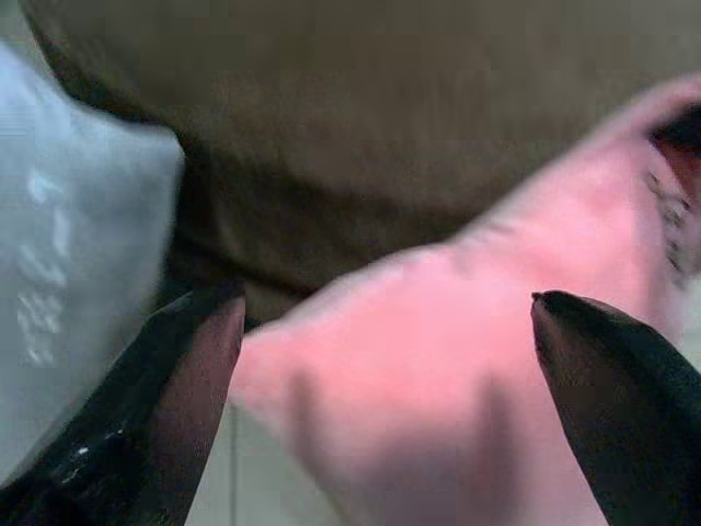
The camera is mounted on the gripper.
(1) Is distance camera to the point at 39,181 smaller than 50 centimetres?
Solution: Yes
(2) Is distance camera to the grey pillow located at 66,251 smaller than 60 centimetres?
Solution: Yes
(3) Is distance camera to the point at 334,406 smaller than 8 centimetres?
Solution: No
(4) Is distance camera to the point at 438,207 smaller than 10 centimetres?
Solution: No
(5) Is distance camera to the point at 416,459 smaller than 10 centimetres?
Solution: No
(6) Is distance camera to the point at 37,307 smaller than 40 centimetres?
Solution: Yes
